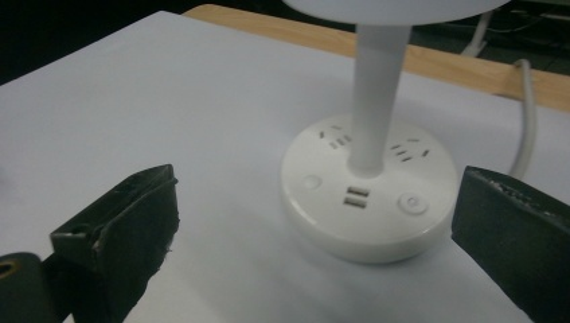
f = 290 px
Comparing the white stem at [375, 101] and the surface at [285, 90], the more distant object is the surface at [285, 90].
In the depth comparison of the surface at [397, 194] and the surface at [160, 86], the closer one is the surface at [397, 194].
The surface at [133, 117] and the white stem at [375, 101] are 27 centimeters apart.
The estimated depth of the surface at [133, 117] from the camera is 32 centimeters.
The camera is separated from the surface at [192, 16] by 53 centimeters.
